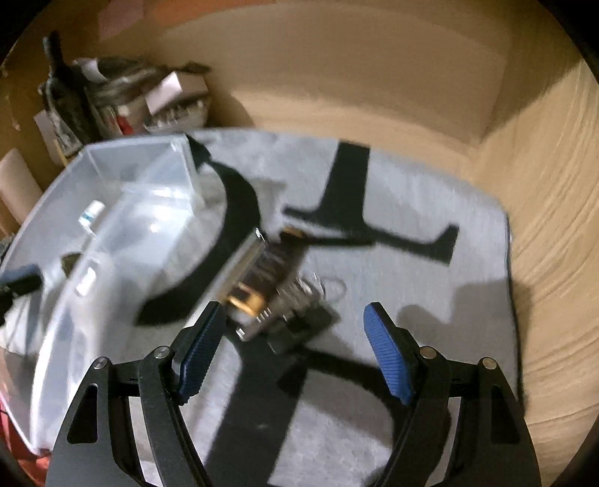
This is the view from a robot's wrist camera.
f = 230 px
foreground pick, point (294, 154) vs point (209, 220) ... Point (209, 220)
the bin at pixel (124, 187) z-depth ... 214mm
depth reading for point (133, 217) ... 206mm
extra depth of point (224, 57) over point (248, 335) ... 106mm
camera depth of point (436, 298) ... 160mm
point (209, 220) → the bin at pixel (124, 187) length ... 132mm
